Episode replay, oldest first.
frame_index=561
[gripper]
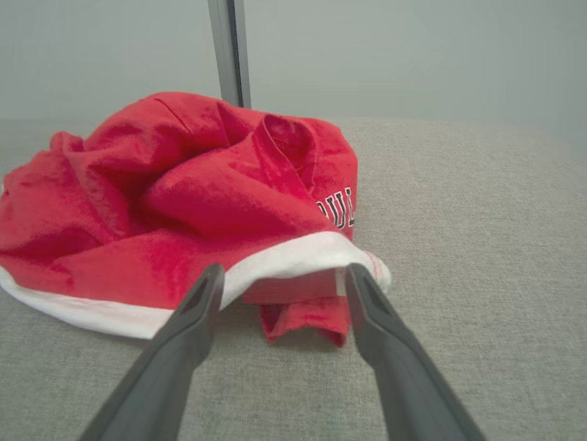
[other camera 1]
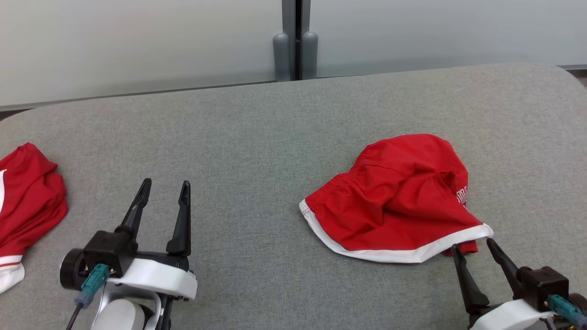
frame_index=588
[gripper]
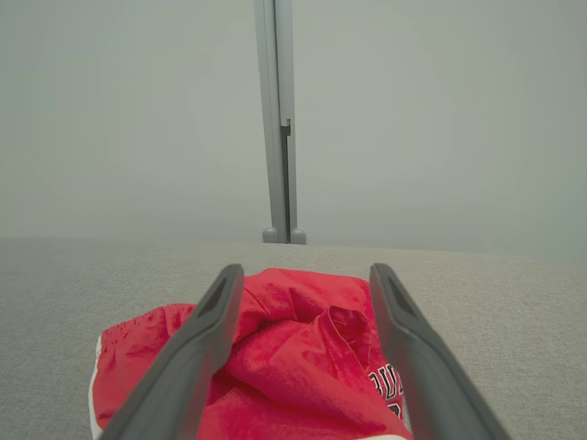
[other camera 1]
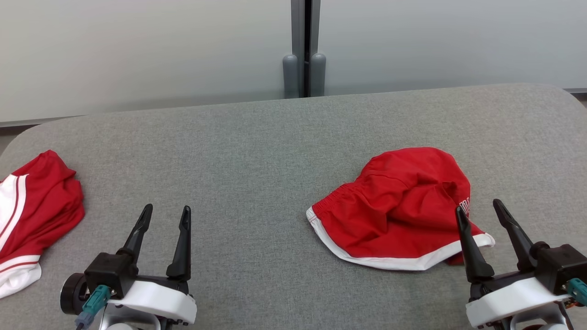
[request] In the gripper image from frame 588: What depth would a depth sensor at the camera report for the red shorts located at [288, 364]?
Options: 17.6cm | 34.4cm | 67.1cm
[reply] 17.6cm
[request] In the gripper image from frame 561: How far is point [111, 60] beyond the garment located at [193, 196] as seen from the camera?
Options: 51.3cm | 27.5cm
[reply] 51.3cm
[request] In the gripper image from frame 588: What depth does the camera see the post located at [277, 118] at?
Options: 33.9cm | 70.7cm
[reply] 70.7cm
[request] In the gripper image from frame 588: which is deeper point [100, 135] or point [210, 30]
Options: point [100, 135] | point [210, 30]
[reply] point [100, 135]
